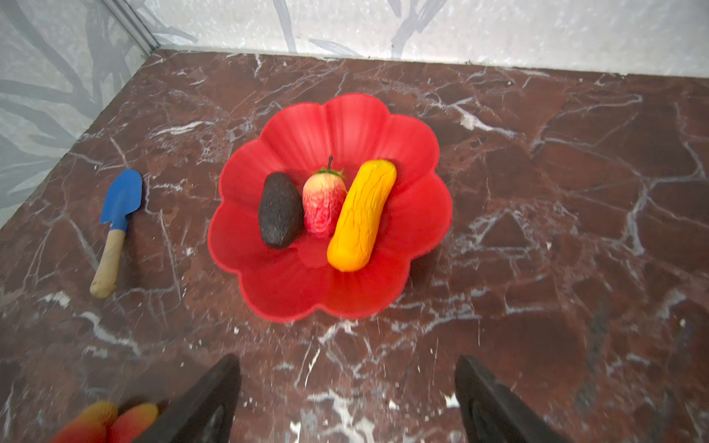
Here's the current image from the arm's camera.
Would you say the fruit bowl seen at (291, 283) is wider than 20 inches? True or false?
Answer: False
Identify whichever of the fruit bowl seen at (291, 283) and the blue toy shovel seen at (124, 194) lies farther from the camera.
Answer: The blue toy shovel
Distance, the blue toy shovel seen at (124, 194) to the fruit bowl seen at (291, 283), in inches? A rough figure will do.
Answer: About 13 inches
